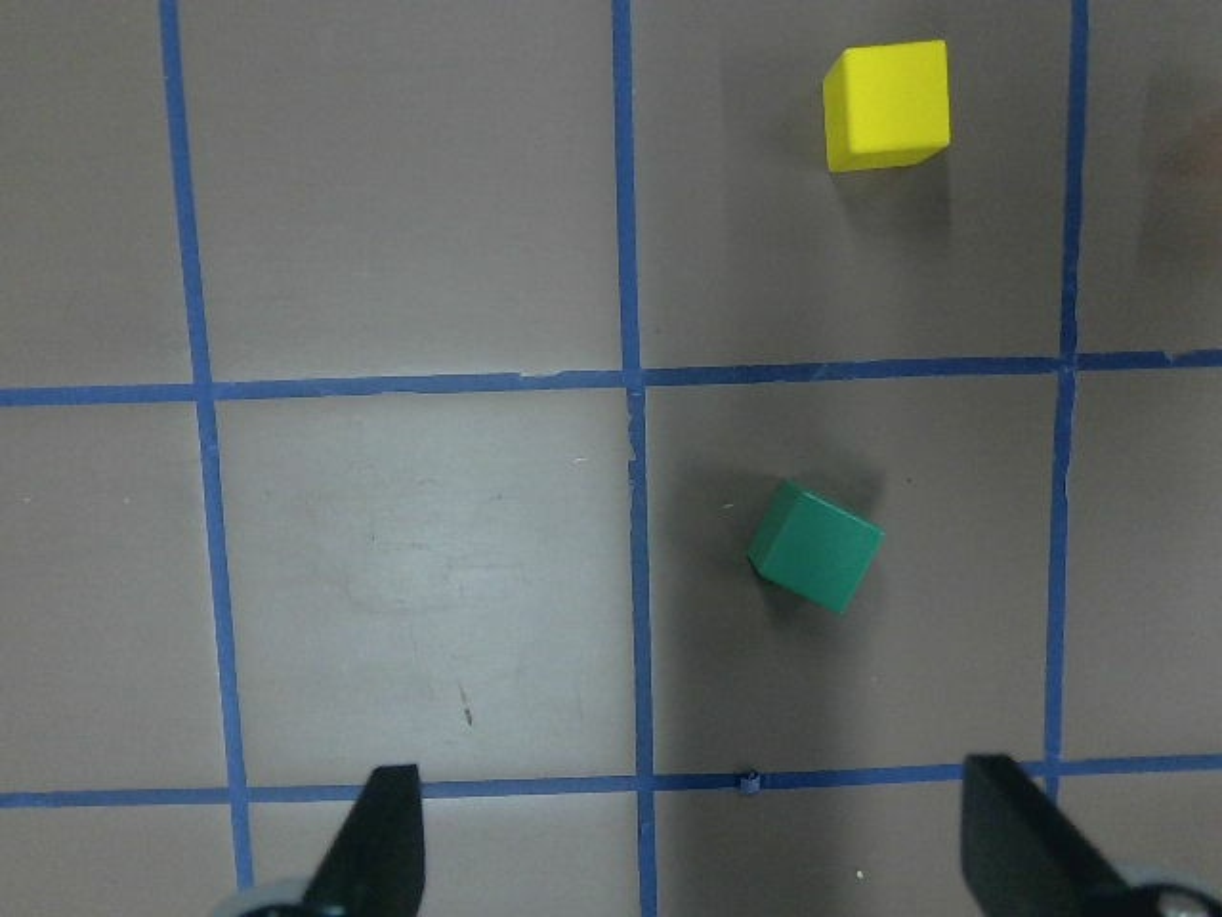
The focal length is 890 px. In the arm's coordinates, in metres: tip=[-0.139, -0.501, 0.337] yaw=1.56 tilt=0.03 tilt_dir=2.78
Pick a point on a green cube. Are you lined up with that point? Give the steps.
Green cube: at (812, 549)
Going straight down, the gripper lands at: (636, 513)
Error right in the image ≈ 0.088 m
Error up in the image ≈ -0.013 m
Image right, in the arm's axes = (cos(yaw), sin(yaw)) = (cos(1.56), sin(1.56)) = (0.011, 1.000)
Image up, in the arm's axes = (-sin(yaw), cos(yaw)) = (-1.000, 0.011)
Move = error right * image right + error up * image up = 0.088 * (0.011, 1.000) + (-0.013) * (-1.000, 0.011) = (0.014, 0.088) m
New position = tip + move = (-0.139, -0.501) + (0.014, 0.088) = (-0.125, -0.413) m
Length of the move = sqrt(0.014^2 + 0.088^2) = 0.089 m
Lined up (within 0.02 m)? 0.089 >= 0.02, so no
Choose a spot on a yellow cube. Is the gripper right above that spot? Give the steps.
Yellow cube: at (884, 90)
Going straight down, the gripper lands at: (636, 513)
Error right in the image ≈ 0.123 m
Error up in the image ≈ 0.210 m
Image right, in the arm's axes = (cos(yaw), sin(yaw)) = (cos(1.56), sin(1.56)) = (0.011, 1.000)
Image up, in the arm's axes = (-sin(yaw), cos(yaw)) = (-1.000, 0.011)
Move = error right * image right + error up * image up = 0.123 * (0.011, 1.000) + 0.210 * (-1.000, 0.011) = (-0.209, 0.125) m
New position = tip + move = (-0.139, -0.501) + (-0.209, 0.125) = (-0.348, -0.376) m
Length of the move = sqrt((-0.209)^2 + 0.125^2) = 0.244 m
Lined up (within 0.02 m)? 0.244 >= 0.02, so no
